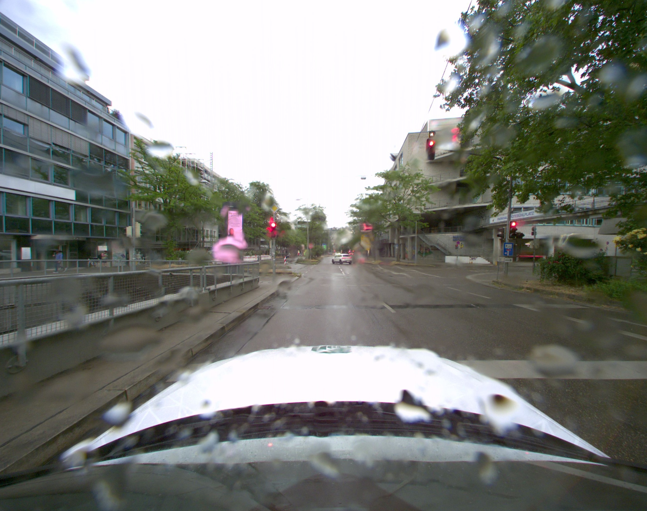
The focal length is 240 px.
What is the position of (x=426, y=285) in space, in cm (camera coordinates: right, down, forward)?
(490, 153, 1211)

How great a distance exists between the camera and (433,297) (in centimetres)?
861

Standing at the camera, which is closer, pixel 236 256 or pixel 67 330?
pixel 67 330

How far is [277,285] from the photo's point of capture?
35.8 ft

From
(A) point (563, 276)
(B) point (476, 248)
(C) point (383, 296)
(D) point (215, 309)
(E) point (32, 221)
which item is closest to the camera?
(D) point (215, 309)

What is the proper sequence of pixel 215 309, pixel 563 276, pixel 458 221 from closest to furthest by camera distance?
pixel 215 309, pixel 563 276, pixel 458 221

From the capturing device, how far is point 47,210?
80.8ft

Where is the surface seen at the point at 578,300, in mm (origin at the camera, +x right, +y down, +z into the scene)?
(8016, 1477, 7758)

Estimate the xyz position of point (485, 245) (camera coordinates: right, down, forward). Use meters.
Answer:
(23.68, -1.26, 36.46)

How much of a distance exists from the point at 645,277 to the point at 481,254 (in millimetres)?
32800

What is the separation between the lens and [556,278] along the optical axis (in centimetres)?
1060

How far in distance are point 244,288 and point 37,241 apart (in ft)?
79.6

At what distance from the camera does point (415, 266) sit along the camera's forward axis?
29900mm

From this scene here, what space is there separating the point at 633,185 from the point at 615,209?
5.07 ft

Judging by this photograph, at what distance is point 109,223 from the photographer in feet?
93.3

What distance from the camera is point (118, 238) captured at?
2703cm

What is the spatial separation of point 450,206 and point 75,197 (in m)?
45.4

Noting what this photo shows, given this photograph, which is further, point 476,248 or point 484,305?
point 476,248

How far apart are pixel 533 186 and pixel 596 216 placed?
720 cm

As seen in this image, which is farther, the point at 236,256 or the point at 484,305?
the point at 236,256

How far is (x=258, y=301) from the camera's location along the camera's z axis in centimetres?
755

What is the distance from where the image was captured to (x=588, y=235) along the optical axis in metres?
33.7

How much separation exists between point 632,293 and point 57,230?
3509cm
